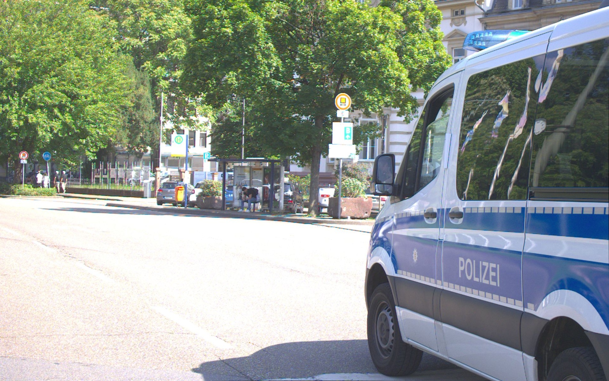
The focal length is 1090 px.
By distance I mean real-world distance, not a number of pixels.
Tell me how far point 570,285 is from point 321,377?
3388 millimetres

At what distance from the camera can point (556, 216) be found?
17.6 feet

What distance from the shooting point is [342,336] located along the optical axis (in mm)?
10343

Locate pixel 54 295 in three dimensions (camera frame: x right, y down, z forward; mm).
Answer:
(-3090, 1351, 13550)

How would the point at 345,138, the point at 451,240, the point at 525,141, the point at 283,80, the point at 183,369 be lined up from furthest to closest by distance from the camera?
the point at 283,80
the point at 345,138
the point at 183,369
the point at 451,240
the point at 525,141

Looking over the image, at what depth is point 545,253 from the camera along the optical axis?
5.51m

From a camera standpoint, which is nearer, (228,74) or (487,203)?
(487,203)

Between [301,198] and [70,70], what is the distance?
2485cm

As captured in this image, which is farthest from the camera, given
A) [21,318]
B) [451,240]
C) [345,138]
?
[345,138]

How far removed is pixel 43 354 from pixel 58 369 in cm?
75

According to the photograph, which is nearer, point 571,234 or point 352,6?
point 571,234

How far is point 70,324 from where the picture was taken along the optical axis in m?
11.0

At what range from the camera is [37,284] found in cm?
1482

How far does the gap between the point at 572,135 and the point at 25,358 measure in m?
5.51

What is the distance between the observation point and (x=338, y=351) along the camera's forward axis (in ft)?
31.3

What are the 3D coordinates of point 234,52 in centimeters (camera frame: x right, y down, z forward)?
(-242, -478, 3887)

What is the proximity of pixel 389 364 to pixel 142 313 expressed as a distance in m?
4.41

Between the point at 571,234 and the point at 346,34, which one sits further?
the point at 346,34

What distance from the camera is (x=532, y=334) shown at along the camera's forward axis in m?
5.81

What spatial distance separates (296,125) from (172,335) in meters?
32.1

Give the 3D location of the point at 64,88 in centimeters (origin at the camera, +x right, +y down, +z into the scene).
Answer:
(-1641, -672, 7502)

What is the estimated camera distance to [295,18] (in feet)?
134

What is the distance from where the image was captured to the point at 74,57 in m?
77.5
